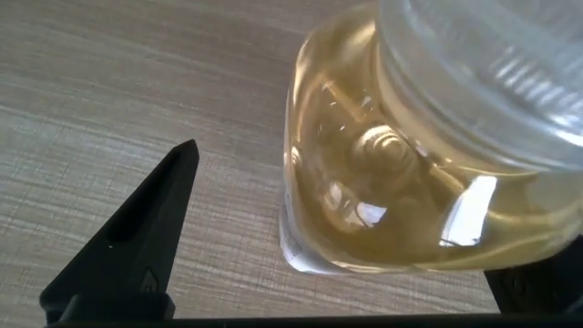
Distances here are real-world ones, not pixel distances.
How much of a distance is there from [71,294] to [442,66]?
239 millimetres

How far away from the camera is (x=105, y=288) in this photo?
0.210 ft

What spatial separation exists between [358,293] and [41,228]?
0.196m

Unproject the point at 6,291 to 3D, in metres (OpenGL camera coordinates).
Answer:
(-0.157, -0.071, -0.159)

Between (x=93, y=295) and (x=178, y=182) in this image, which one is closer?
(x=93, y=295)

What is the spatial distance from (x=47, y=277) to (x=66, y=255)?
0.014 metres

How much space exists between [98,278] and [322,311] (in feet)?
0.457

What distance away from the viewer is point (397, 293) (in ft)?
0.597

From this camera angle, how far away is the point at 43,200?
179mm

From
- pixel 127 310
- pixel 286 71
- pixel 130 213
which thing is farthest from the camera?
pixel 286 71

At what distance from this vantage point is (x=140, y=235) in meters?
0.077

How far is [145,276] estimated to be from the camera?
0.074 meters

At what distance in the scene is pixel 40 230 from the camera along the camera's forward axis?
17.3cm

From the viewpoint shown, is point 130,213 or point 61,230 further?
point 61,230

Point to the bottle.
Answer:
(428, 147)

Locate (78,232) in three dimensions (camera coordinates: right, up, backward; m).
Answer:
(-0.129, -0.043, -0.175)

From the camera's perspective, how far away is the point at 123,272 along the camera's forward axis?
0.222 ft

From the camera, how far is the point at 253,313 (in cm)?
17.0
